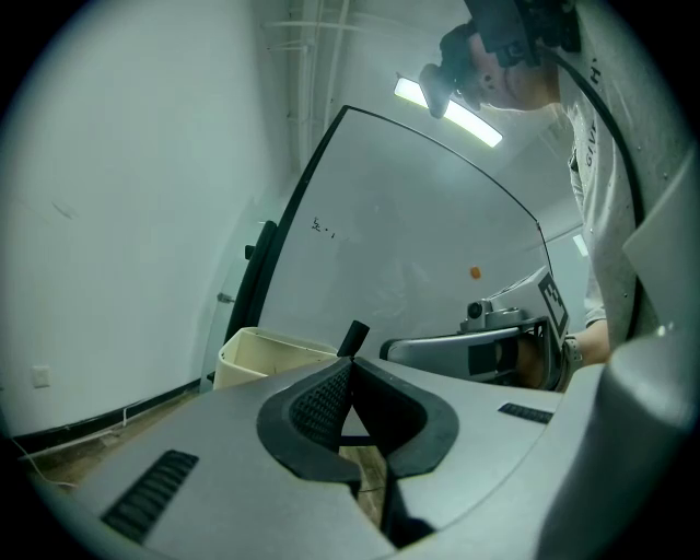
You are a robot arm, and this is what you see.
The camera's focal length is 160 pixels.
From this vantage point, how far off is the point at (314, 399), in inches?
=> approx. 2.8 inches
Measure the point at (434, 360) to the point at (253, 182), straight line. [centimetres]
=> approx. 233.3 centimetres
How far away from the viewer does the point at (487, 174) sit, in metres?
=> approx. 0.590 metres
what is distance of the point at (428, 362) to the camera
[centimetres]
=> approx. 9.4 centimetres
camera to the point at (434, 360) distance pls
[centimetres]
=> approx. 9.4 centimetres
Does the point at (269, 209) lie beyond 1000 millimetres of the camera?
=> yes
